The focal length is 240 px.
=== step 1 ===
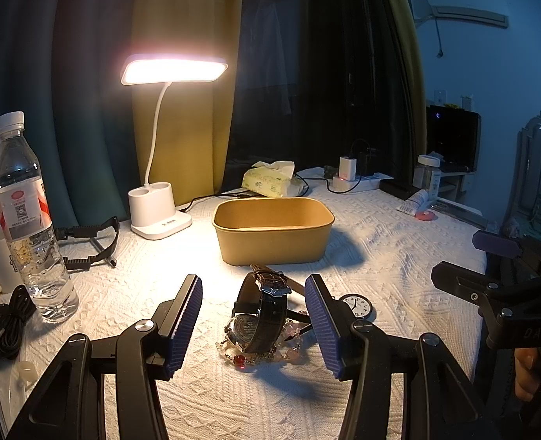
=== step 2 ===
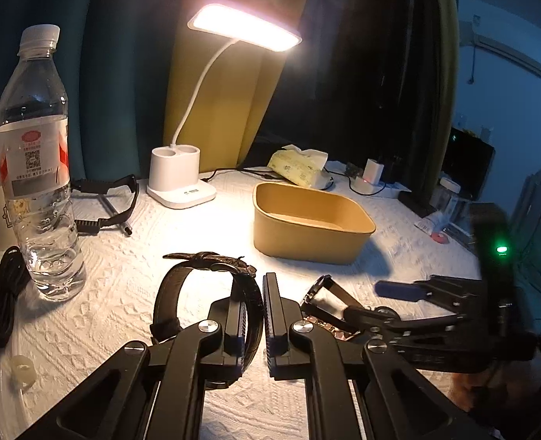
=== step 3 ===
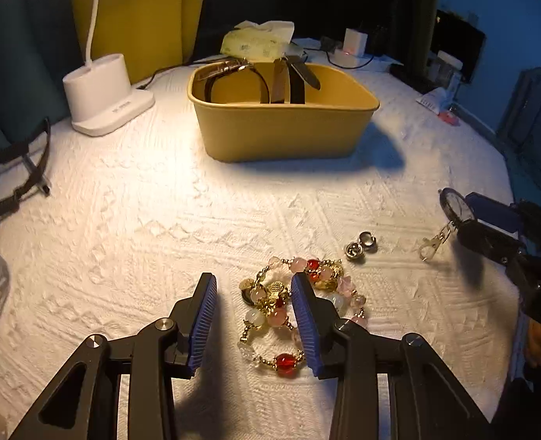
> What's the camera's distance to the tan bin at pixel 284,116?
6.3 inches
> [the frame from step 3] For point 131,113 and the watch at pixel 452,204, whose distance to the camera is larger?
point 131,113
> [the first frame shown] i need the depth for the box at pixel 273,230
11.3 inches
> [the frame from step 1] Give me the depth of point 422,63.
31.1 inches
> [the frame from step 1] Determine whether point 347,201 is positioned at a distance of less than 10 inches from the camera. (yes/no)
no
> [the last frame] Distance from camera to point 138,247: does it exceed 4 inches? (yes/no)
yes
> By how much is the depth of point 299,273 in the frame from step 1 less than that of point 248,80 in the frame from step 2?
4.4 inches
